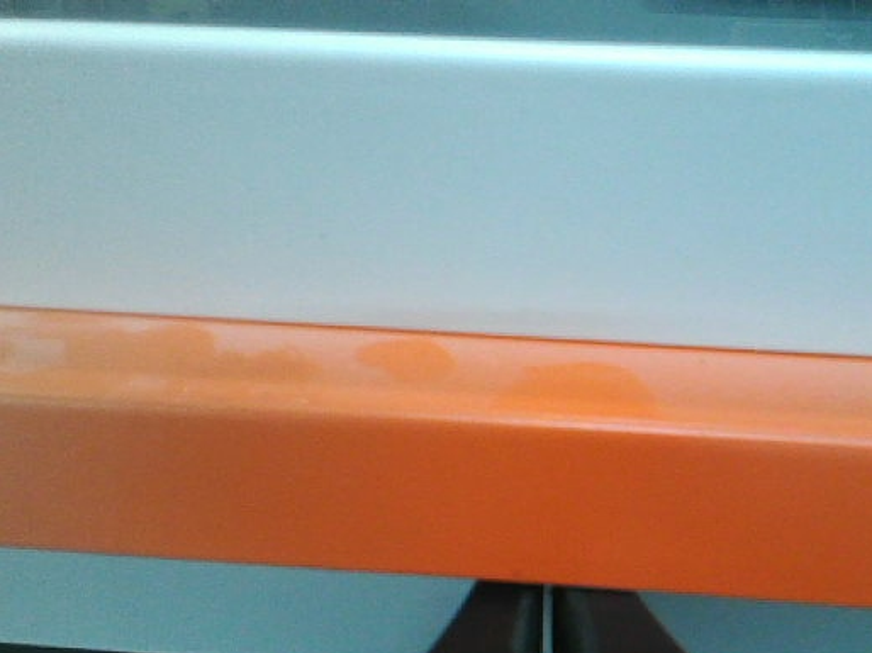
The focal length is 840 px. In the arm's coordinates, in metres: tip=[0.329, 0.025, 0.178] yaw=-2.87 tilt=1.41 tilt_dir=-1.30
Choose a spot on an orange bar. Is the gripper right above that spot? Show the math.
Orange bar: pixel (540, 494)
Spot straight below the gripper: (542, 590)
Gap right in the picture ≈ -0.001 m
Gap up in the picture ≈ -0.013 m, ignoring height (the point only appears above the landing spot because of the viewpoint)
Picture right, in the arm's axes = (cos(yaw), sin(yaw)) = (cos(-2.87), sin(-2.87)) = (-0.963, -0.268)
Picture up, in the arm's axes = (-sin(yaw), cos(yaw)) = (0.268, -0.963)
Move = gap right × picture right + gap up × picture up = -0.001 × (-0.963, -0.268) + (-0.013) × (0.268, -0.963) = (-0.003, 0.013) m
Target = tip + move = (0.329, 0.025) + (-0.003, 0.013) = (0.326, 0.038) m
Distance to move = √((-0.003)² + 0.013²) = 0.013 m
Lined up (within 0.02 m)? 0.013 < 0.02, so yes
